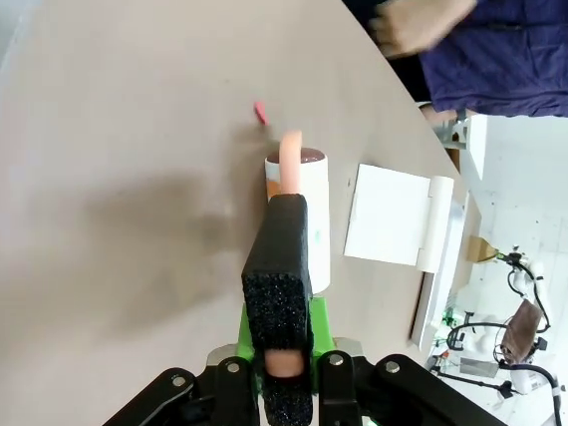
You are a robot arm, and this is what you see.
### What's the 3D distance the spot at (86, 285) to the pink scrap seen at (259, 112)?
15.9 centimeters

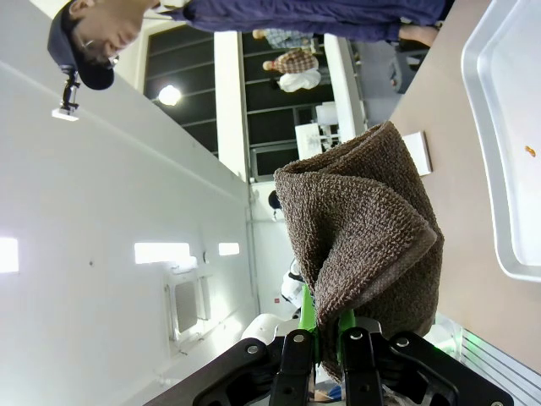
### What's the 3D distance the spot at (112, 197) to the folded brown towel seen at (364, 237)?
248.4 centimeters

